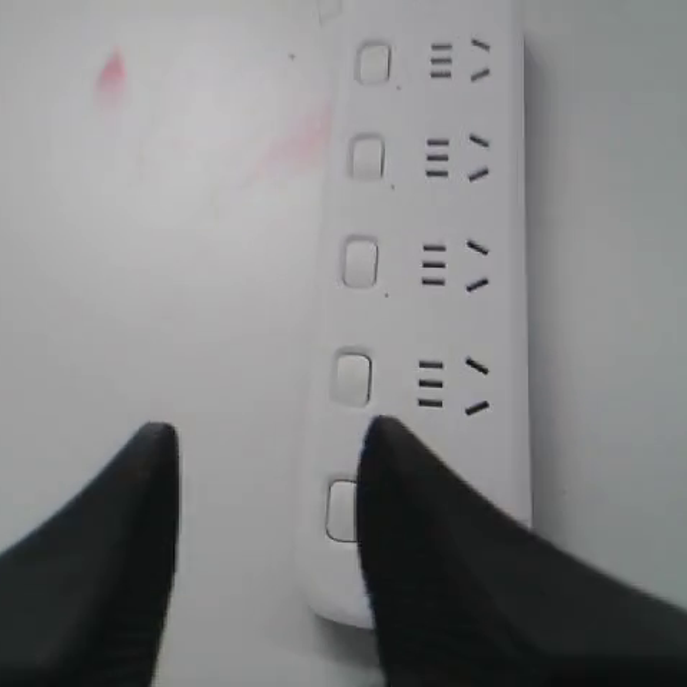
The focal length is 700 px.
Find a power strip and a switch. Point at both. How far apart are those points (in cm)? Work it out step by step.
Power strip: at (422, 256), depth ~ 23.4 cm
Switch: at (342, 493), depth ~ 21.4 cm
Difference in the image plane ~ 7.9 cm
Depth difference = 23.4 - 21.4 = 2.0 cm
Distance = sqrt(difference in the image plane**2 + depth difference**2) = sqrt(7.9**2 + 2.0**2) = 8.1 cm
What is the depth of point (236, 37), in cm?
32.0
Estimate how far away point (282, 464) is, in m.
0.252
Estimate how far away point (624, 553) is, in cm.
22.4
